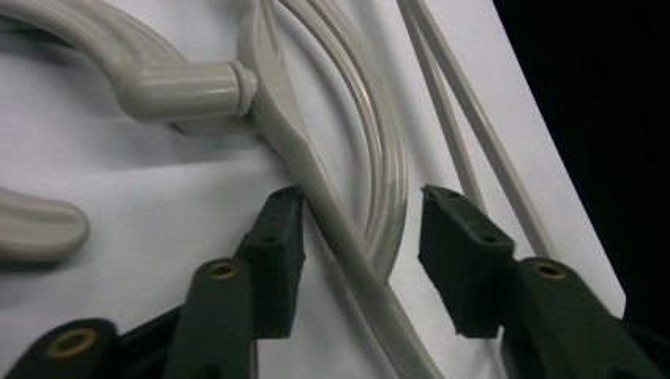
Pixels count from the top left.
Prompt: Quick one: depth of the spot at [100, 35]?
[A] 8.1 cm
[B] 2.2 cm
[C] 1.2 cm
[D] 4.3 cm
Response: A

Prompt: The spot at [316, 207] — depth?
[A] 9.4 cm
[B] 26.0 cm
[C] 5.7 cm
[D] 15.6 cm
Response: A

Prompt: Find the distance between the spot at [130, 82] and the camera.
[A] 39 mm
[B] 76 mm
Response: B

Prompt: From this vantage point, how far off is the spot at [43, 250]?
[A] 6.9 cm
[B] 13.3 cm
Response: A

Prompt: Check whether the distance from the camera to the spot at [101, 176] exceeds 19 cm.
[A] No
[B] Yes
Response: A

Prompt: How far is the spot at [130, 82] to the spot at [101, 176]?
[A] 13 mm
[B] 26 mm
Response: B

